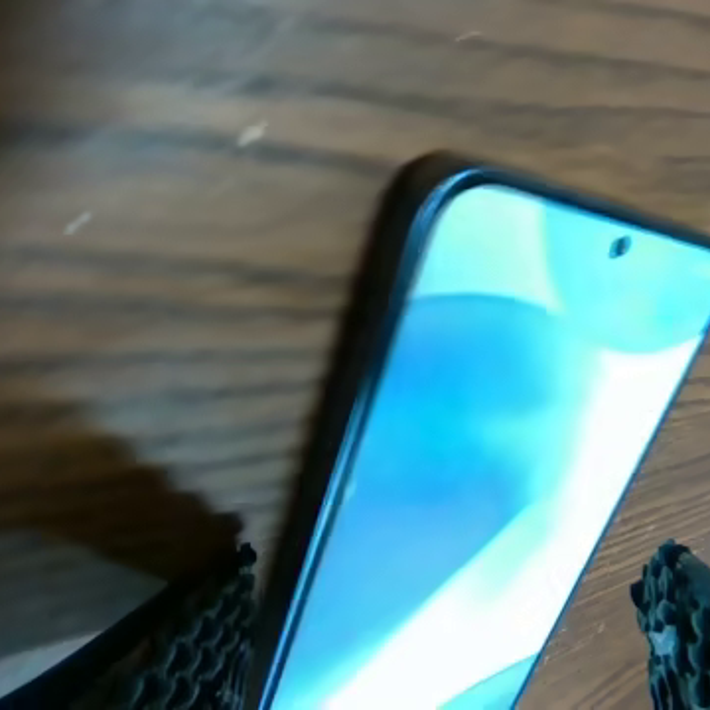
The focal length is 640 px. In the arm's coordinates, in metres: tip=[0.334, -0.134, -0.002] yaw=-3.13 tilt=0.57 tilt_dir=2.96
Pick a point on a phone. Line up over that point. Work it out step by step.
Phone: pixel (541, 296)
Going straight down, the gripper lands at: (382, 538)
Gap right in the image ≈ 0.028 m
Gap up in the image ≈ 0.036 m
Image right, in the arm's axes = (cos(yaw), sin(yaw)) = (cos(-3.13), sin(-3.13)) = (-1.000, -0.012)
Image up, in the arm's axes = (-sin(yaw), cos(yaw)) = (0.012, -1.000)
Move = gap right * image right + gap up * image up = 0.028 * (-1.000, -0.012) + 0.036 * (0.012, -1.000) = (-0.028, -0.036) m
Target = tip + move = (0.334, -0.134) + (-0.028, -0.036) = (0.306, -0.170) m
Distance to move = sqrt((-0.028)^2 + (-0.036)^2) = 0.046 m
Lined up before moving (within 0.02 m)? 0.046 >= 0.02, so no
